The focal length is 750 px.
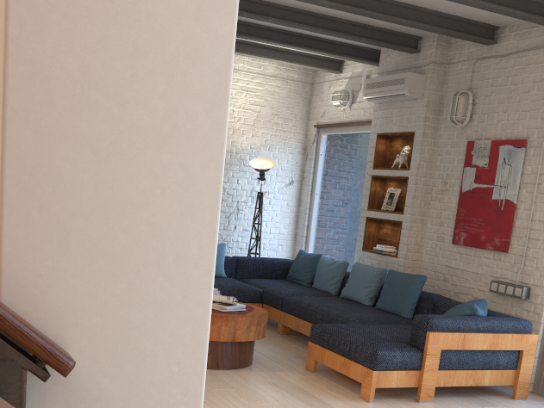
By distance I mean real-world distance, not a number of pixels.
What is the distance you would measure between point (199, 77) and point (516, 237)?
5409mm

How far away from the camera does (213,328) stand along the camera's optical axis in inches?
225

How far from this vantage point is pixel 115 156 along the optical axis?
1.54 m

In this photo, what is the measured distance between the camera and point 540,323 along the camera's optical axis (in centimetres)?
612

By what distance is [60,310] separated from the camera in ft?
4.93

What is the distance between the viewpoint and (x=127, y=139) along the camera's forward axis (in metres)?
1.55

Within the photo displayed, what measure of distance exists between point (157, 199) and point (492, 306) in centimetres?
560

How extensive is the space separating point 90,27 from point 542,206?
5.44 metres

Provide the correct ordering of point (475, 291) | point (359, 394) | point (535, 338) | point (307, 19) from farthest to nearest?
1. point (307, 19)
2. point (475, 291)
3. point (535, 338)
4. point (359, 394)

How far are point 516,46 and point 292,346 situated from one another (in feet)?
10.7

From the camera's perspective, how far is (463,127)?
7335mm

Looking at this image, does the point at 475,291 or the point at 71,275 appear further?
the point at 475,291

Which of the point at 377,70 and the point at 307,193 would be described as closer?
the point at 377,70

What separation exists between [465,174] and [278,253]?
11.5 feet

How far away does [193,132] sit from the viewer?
1.61m

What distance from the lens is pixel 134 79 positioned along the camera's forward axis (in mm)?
1551

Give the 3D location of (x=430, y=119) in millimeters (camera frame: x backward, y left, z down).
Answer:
(-7629, -1542, -799)

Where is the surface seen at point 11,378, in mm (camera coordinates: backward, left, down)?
(-1375, 490, 323)

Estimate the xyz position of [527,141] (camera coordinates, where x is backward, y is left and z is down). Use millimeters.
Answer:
(-6558, -2144, -506)

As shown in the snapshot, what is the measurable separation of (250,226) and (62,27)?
8440mm

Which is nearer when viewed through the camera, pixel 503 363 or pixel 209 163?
pixel 209 163

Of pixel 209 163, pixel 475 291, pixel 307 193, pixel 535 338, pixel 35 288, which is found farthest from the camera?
pixel 307 193

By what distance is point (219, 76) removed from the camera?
5.33ft
